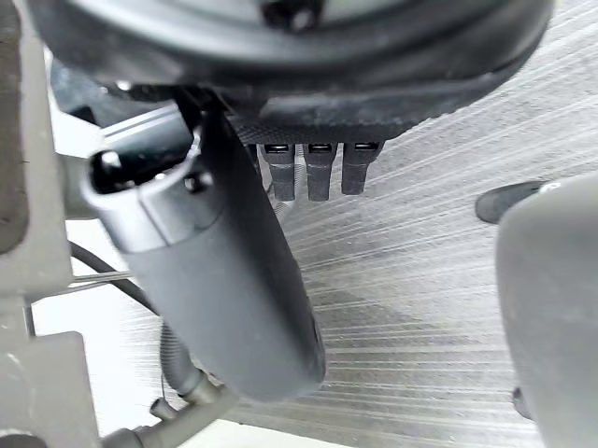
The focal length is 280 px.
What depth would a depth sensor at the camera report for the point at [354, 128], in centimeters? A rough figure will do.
About 8 cm
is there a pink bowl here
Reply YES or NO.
NO
